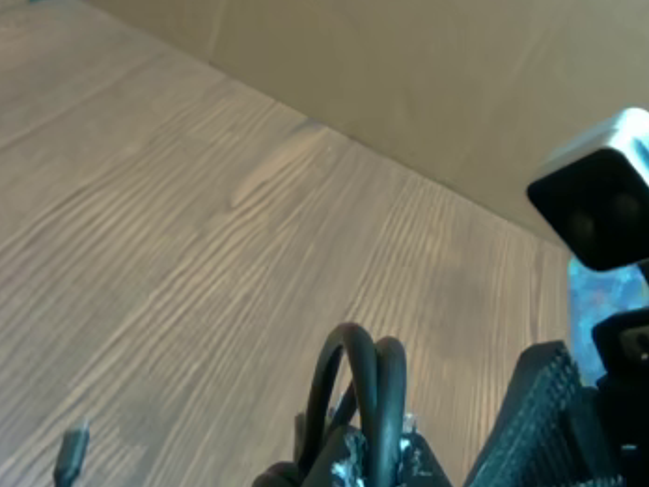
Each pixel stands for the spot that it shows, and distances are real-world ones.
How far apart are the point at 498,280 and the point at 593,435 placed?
54.8cm

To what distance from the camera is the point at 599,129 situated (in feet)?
0.60

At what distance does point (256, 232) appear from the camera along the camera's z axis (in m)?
0.65

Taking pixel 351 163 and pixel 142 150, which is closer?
pixel 142 150

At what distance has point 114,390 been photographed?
1.539 ft

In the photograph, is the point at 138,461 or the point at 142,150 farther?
the point at 142,150

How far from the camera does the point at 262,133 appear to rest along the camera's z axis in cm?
79.1

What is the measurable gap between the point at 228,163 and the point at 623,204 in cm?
58.9

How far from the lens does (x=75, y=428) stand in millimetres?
440

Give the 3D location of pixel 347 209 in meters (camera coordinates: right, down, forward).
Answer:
(0.030, -0.041, 0.736)

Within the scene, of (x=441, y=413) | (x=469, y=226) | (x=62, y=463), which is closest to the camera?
(x=62, y=463)

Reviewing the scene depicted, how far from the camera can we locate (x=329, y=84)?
83.1cm

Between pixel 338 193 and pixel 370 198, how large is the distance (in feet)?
0.14

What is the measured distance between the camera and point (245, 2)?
2.656ft

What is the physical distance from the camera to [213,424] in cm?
47.5

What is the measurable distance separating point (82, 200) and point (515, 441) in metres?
0.51

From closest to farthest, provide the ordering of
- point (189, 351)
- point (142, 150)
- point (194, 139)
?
point (189, 351), point (142, 150), point (194, 139)

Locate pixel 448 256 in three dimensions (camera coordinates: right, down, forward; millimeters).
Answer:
(154, 16, 738)

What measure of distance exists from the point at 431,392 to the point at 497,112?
39.4 cm

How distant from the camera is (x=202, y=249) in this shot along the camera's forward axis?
607 mm

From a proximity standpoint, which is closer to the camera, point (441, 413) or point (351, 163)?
point (441, 413)

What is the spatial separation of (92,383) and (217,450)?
0.344 feet

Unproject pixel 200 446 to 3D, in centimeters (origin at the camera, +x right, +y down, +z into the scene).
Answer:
(-9.0, 15.0, 45.8)
